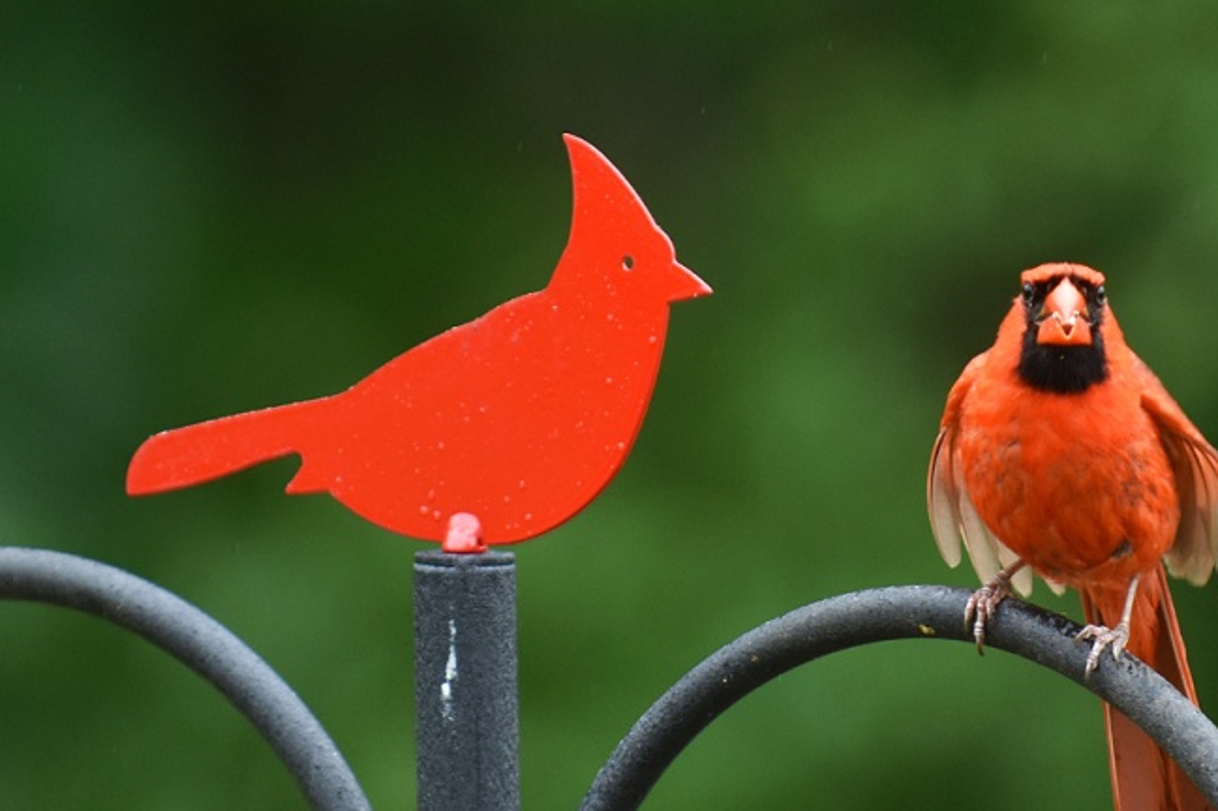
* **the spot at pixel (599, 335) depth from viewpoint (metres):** 0.846
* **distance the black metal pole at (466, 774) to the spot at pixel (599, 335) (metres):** 0.127
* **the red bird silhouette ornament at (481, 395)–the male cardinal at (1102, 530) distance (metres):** 0.217
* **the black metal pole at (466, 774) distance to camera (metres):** 0.842
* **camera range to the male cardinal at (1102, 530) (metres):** 0.957
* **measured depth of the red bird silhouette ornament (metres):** 0.852
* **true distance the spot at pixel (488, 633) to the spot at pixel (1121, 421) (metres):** 0.236
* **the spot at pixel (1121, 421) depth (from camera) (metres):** 0.967
